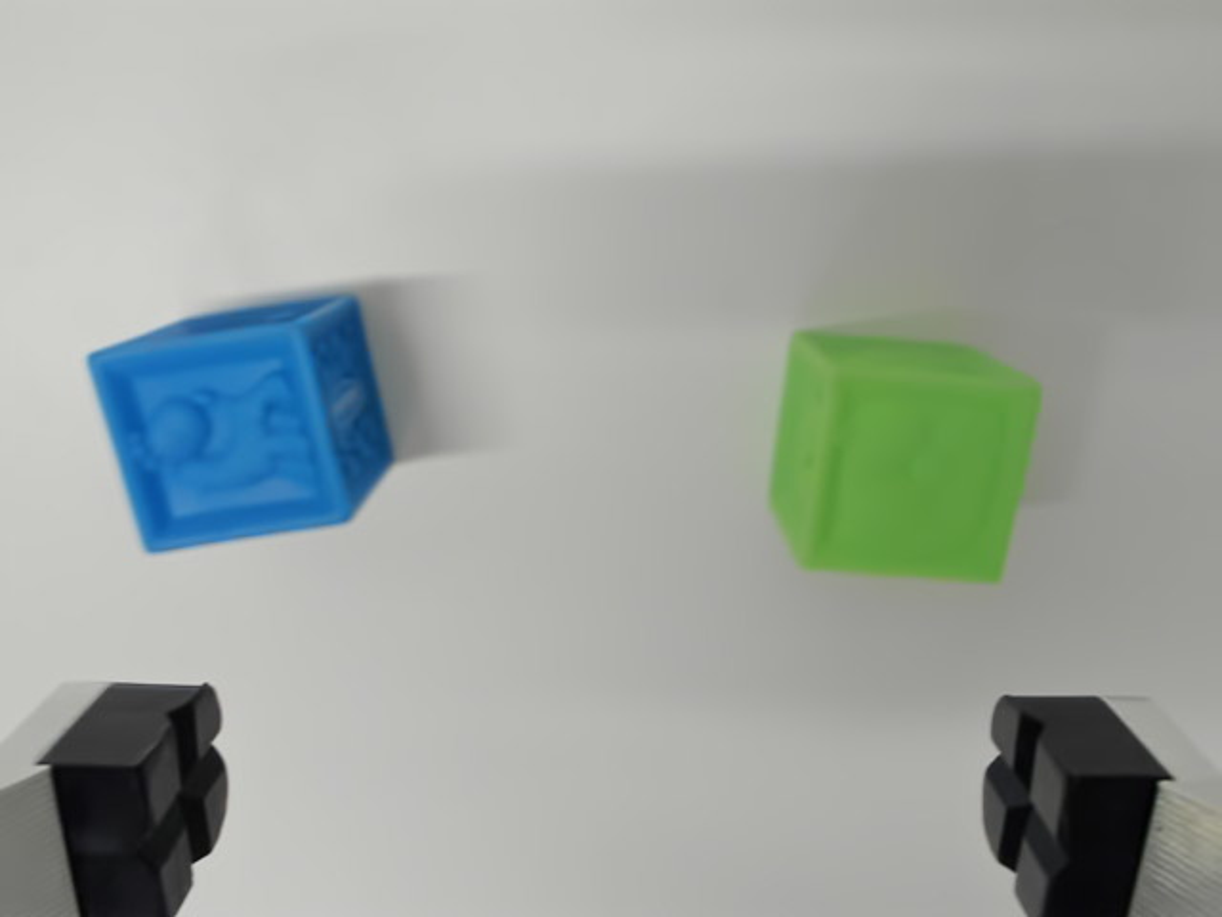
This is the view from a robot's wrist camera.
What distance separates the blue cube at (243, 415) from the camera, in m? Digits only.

0.247

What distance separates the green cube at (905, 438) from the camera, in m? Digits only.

0.244

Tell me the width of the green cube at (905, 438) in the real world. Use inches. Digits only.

2.7

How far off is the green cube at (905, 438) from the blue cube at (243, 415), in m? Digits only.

0.168

